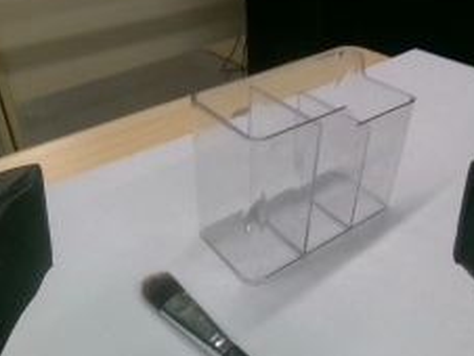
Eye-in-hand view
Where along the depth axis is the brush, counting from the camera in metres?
0.232 meters.

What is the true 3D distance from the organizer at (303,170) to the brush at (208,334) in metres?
It's about 0.097 meters.

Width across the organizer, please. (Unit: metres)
Roughly 0.134 meters.

